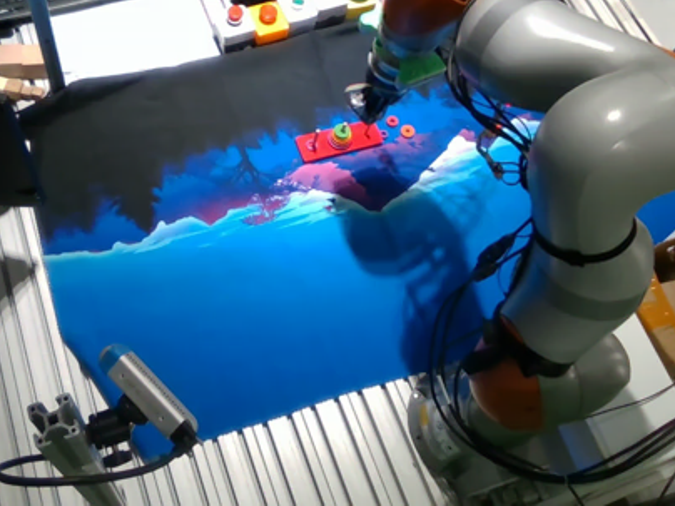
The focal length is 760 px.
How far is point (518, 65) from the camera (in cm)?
85.3
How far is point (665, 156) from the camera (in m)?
0.716
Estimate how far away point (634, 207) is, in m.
0.756
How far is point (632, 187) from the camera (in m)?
0.729
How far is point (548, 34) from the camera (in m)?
0.841
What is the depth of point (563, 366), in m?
0.904
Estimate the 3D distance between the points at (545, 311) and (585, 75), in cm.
27.4
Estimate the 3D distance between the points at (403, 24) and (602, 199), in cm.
43.7
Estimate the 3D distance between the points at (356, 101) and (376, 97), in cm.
3.5
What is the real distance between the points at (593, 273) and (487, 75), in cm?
25.3
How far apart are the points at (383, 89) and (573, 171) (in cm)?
55.0
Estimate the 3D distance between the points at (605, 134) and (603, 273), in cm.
17.9
